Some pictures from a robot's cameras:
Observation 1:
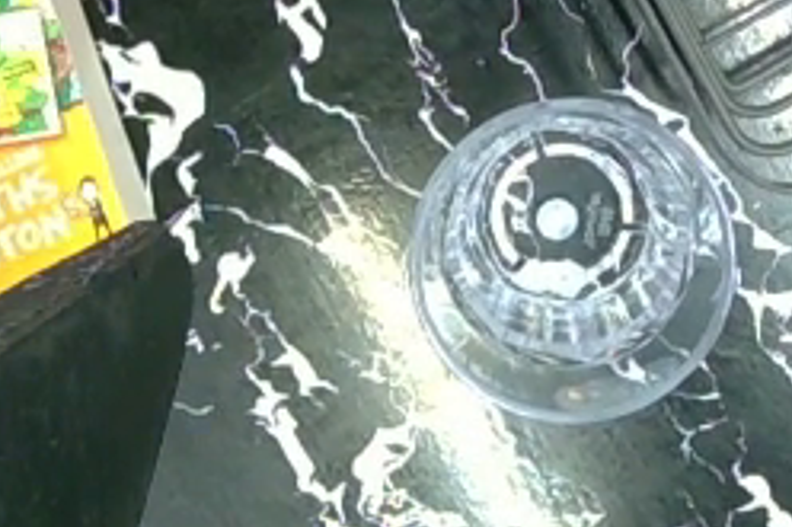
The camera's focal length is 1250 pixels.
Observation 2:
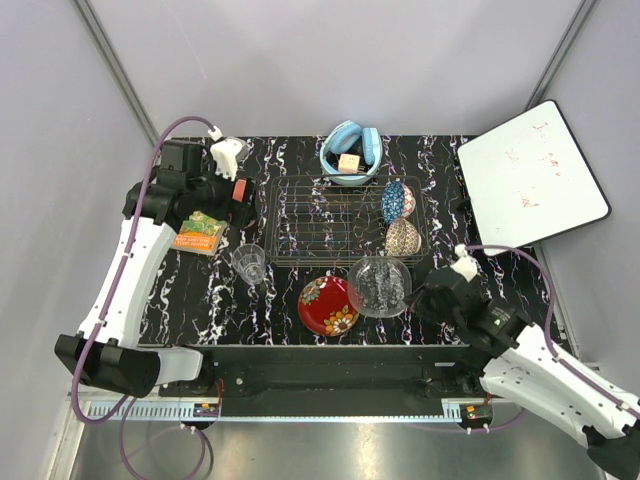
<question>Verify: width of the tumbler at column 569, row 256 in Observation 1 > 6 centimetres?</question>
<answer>Yep</answer>
